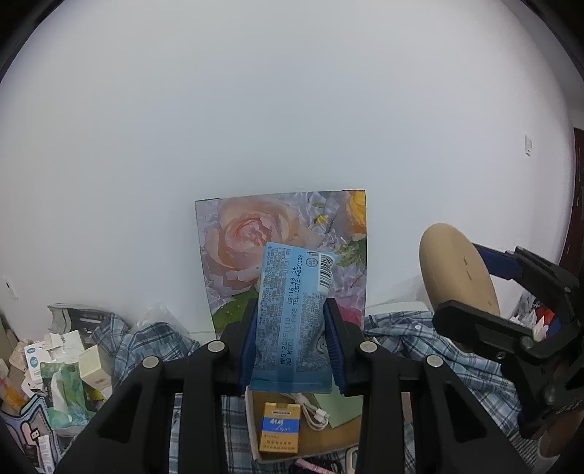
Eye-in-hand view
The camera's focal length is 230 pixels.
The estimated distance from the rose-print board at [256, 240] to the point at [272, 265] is 10.5 inches.
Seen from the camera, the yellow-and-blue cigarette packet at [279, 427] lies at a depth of 9.6 inches.
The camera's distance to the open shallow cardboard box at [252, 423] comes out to 9.5 inches.
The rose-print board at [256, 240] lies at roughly 14.7 inches from the camera.
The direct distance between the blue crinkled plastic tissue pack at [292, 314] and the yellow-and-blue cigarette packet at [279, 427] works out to 10.7 inches.
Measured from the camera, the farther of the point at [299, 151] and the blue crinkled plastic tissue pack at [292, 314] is the point at [299, 151].
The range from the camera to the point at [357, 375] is 2.6 inches.
